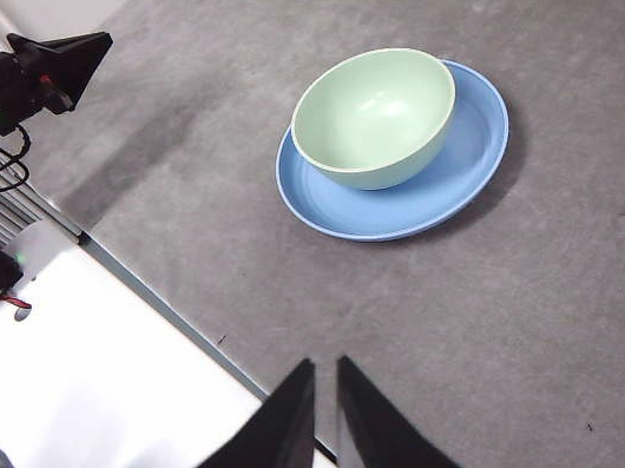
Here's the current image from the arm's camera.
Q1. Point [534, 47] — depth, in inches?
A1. 19.1 inches

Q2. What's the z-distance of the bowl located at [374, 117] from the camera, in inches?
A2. 18.9 inches

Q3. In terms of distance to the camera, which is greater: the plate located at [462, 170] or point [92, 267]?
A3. point [92, 267]

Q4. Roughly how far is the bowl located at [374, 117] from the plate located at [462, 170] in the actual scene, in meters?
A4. 0.099 meters

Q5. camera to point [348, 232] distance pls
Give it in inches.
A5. 16.9 inches

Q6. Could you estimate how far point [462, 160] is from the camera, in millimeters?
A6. 434 millimeters

